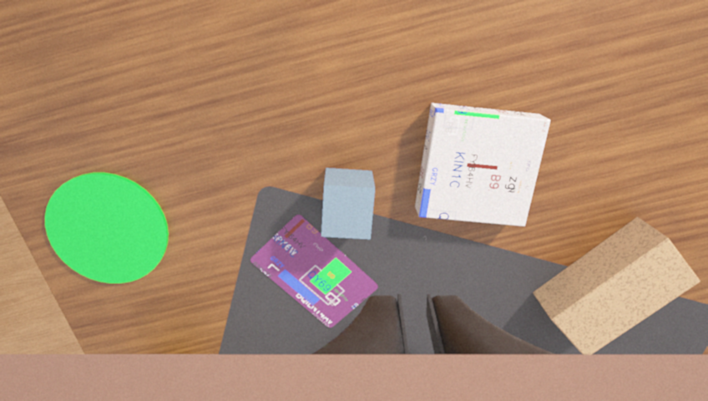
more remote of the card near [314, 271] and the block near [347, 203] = The card
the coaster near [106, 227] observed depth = 36.2 centimetres
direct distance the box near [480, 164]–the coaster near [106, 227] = 26.8 centimetres
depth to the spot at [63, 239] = 36.5 centimetres
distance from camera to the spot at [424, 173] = 34.0 centimetres
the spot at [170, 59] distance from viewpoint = 32.7 centimetres
